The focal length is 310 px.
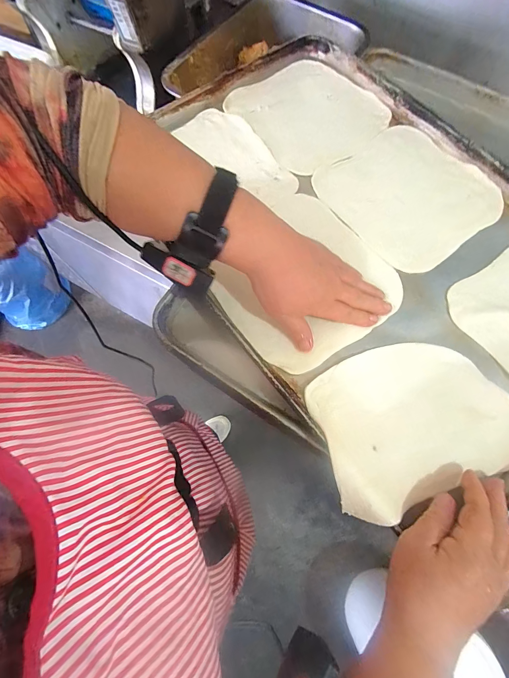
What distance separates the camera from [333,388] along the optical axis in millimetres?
319

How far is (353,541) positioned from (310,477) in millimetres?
284

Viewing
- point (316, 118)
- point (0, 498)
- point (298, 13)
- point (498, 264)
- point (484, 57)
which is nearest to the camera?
point (0, 498)

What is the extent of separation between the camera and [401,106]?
43.8 cm

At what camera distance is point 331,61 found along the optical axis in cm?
47.3

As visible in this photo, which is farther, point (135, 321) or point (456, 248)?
point (135, 321)

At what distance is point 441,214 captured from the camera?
389 millimetres

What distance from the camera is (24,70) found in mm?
194

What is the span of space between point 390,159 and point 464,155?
9.4 centimetres

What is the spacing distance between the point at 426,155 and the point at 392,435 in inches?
14.98

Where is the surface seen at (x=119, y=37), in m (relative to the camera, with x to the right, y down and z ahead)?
(-0.231, -0.517, 0.524)

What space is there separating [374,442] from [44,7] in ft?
3.185

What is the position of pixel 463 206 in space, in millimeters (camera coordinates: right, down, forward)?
(267, -169, 391)

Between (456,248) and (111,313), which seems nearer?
(456,248)

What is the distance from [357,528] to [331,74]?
1.333 meters

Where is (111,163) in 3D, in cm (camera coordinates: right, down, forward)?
(-9.7, -12.0, 20.8)

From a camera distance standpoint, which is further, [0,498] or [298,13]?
[298,13]

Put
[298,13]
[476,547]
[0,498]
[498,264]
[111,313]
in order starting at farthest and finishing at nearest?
[111,313], [298,13], [498,264], [476,547], [0,498]

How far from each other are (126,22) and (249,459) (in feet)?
4.054

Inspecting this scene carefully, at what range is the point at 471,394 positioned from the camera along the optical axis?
1.033ft

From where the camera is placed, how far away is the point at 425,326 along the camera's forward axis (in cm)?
34.5

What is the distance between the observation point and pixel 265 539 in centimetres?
112.6

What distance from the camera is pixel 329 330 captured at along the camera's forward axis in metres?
0.339
